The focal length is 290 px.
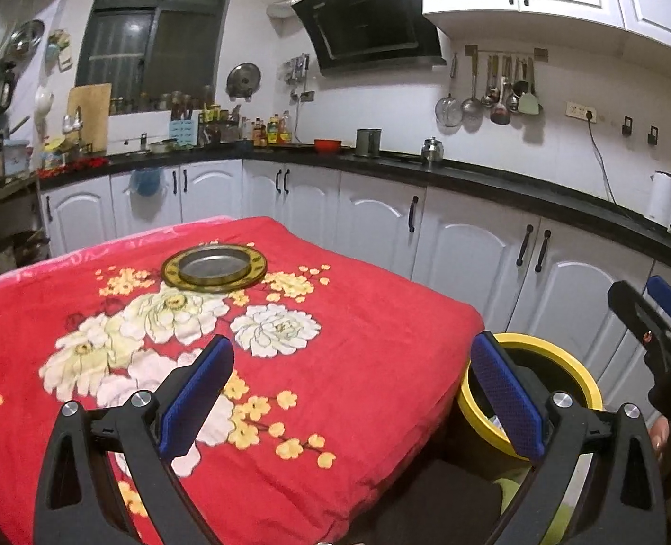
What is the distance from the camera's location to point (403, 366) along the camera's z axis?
32.3cm

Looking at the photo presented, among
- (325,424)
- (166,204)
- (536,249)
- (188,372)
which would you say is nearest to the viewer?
(188,372)

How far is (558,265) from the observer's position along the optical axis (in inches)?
25.47

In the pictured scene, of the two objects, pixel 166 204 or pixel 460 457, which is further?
pixel 166 204

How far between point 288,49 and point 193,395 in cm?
261.3

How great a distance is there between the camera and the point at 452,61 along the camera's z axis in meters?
1.105

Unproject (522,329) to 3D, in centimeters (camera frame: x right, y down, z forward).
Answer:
(58.7, 18.8, 77.1)

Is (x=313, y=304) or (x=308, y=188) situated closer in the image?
(x=313, y=304)

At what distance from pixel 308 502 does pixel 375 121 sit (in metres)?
1.757

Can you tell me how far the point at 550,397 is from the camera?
0.204 feet

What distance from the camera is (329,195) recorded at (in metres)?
1.223

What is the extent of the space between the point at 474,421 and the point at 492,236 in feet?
2.074

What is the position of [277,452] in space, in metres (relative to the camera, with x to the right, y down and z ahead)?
(-0.050, 0.151, 0.207)

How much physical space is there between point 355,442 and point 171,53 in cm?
250.4

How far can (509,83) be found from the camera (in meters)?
0.944

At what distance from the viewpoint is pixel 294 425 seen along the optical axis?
9.33 inches

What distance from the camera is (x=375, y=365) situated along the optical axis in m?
0.322

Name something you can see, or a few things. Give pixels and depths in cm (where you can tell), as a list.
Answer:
- red floral cloth [302,361]: 32.0 cm
- gold-rimmed ring [214,266]
